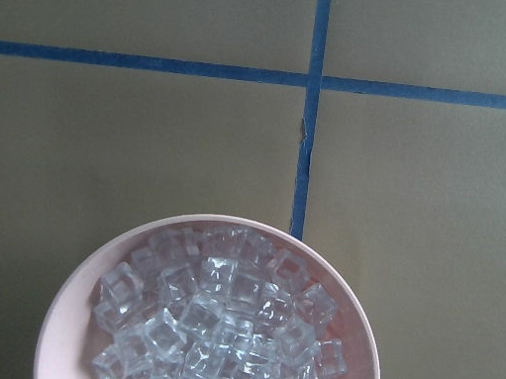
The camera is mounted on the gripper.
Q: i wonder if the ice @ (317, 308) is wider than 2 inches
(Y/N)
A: N
